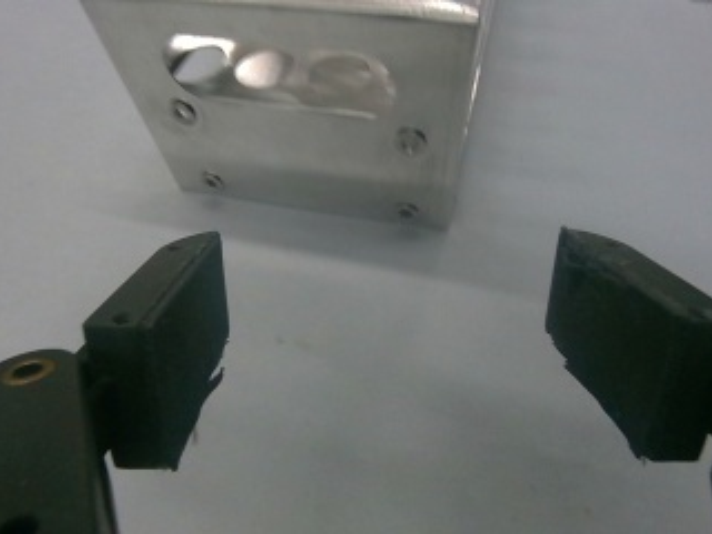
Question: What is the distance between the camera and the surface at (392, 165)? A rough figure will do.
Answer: 0.14 meters.

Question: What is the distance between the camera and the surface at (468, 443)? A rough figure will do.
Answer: 0.13 meters.

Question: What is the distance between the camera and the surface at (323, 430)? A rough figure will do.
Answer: 0.13 meters.

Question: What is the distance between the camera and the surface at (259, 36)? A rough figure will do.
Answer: 0.12 meters.

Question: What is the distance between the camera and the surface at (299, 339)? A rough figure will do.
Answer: 0.14 meters.

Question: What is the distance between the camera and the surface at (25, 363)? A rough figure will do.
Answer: 0.07 meters.

